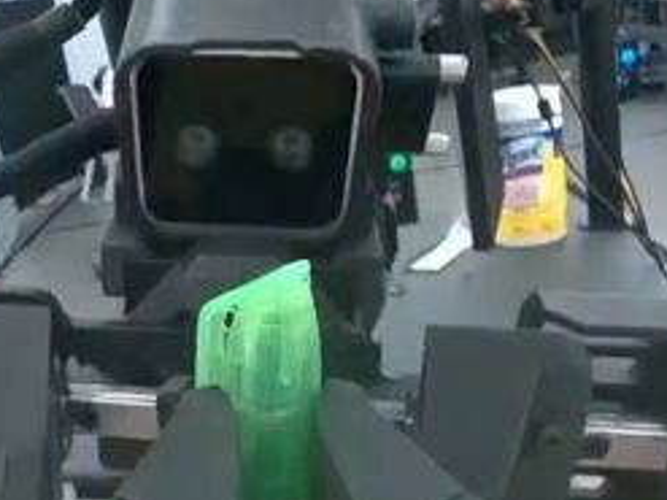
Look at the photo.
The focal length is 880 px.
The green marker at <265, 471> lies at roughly 9.3 centimetres from the camera.
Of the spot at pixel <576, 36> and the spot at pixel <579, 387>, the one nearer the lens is the spot at pixel <579, 387>.
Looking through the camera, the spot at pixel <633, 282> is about 114.6 centimetres away.
